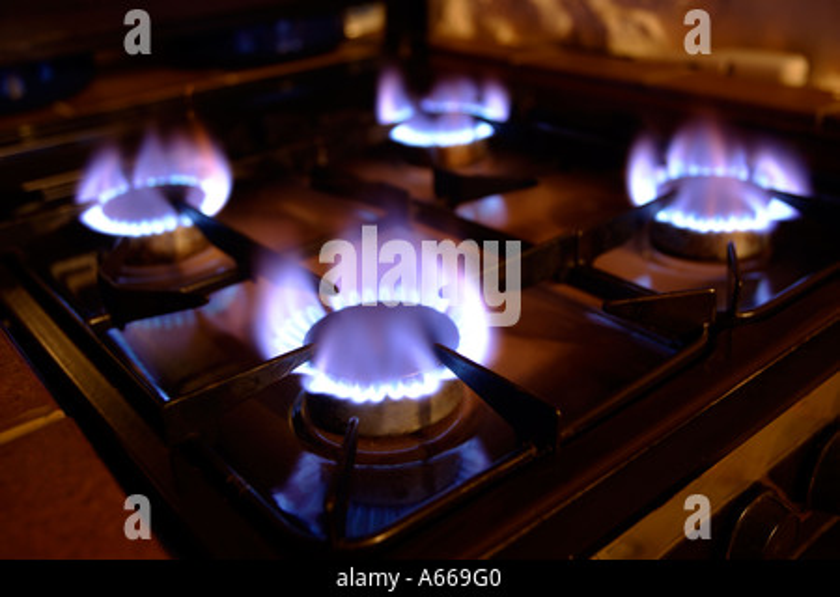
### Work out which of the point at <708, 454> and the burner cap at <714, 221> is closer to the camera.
point at <708, 454>

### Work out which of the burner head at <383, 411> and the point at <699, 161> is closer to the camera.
burner head at <383, 411>

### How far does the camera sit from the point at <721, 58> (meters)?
0.911

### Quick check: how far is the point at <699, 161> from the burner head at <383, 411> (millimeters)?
364

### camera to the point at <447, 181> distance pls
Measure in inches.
30.9

